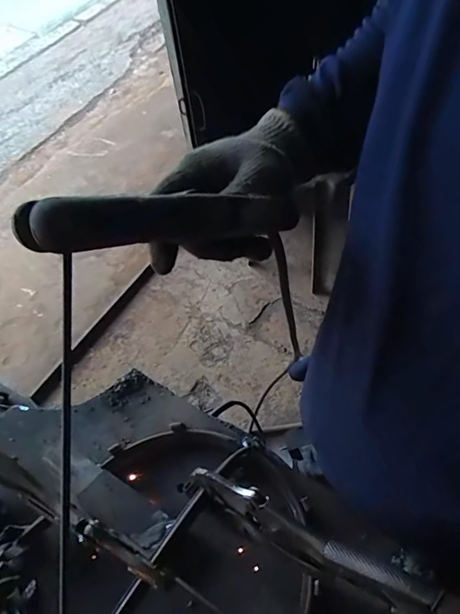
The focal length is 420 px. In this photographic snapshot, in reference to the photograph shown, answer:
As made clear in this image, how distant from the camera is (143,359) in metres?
1.42

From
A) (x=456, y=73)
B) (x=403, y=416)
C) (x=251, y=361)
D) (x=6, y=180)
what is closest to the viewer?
(x=456, y=73)

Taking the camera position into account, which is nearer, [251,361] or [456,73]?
[456,73]

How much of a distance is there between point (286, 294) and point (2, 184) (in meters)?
2.18

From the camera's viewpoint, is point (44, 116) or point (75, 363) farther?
point (44, 116)

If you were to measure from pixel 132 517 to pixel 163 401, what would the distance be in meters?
0.15

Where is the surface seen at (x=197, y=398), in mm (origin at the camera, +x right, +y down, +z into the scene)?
(-94, 285, 1299)

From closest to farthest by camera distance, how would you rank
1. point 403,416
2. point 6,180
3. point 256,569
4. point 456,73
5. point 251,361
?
point 456,73 < point 403,416 < point 256,569 < point 251,361 < point 6,180

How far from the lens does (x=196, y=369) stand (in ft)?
4.52

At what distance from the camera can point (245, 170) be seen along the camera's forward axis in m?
0.30

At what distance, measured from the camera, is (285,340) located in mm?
1379

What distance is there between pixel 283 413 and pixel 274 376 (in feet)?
0.41

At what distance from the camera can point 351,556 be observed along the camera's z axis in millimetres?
243

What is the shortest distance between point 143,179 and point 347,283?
188.2 centimetres

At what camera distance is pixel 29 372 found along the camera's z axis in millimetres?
1470

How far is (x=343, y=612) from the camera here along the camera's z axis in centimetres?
30.8

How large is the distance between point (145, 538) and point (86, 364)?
1191 millimetres

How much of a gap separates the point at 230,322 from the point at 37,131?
1.80 m

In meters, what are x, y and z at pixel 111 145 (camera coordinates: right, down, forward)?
(-0.572, -0.789, 2.171)

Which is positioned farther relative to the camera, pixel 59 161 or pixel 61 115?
pixel 61 115

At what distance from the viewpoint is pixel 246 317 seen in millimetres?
1437

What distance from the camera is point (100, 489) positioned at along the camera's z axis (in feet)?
1.01

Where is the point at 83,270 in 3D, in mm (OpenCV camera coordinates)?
(-546, -132, 1650)
